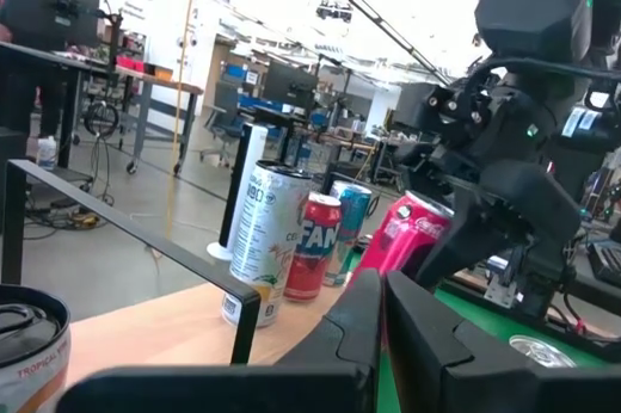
distance from camera to the blue can at pixel 352,204? -> About 502 millimetres from the camera.
Does the hand's line of travel pass the red Fanta can at pixel 417,221 at a distance of 30 millimetres or less? Write 1 for yes and 0 for no. -> 0
What lateral correction lines the TCP up with the blue can at pixel 352,204? -> For the blue can at pixel 352,204: 4 millimetres left.
